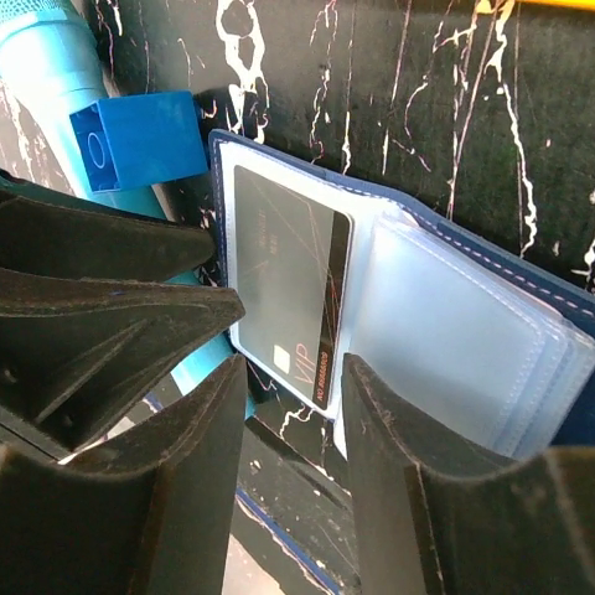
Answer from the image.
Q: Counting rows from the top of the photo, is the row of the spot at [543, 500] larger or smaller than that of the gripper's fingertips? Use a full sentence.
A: The row number is larger for the spot at [543, 500].
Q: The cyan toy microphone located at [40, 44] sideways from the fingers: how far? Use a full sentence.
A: Laterally, the cyan toy microphone located at [40, 44] lies away from the gripper tips by 0.113 meters to the left.
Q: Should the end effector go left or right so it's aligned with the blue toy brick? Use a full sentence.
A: The blue toy brick is positioned to the gripper's left.
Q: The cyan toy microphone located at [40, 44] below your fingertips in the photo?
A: No.
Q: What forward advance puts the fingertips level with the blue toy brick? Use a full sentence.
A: In the pointing direction, the distance still to close between the jaws and the blue toy brick is 0.078 meters.
